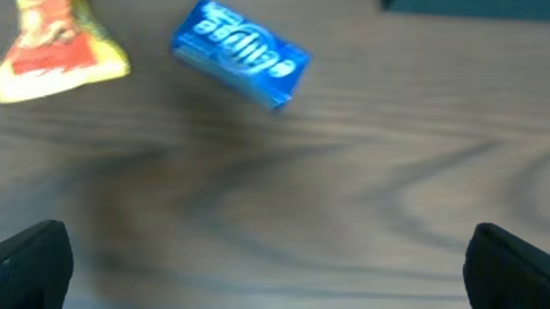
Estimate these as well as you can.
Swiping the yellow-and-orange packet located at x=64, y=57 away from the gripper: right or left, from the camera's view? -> Left.
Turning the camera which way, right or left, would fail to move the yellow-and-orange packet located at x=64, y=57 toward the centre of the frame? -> Right.
